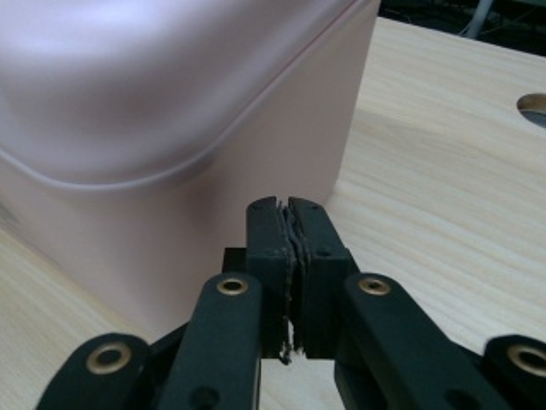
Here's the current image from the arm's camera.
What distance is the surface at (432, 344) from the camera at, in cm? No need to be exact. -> ~6 cm
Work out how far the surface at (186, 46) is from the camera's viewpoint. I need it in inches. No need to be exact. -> ~3 in
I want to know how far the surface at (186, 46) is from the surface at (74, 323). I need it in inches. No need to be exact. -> ~7 in
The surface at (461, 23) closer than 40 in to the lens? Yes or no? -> no
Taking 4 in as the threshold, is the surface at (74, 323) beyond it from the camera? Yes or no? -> yes
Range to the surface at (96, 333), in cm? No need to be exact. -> ~18 cm
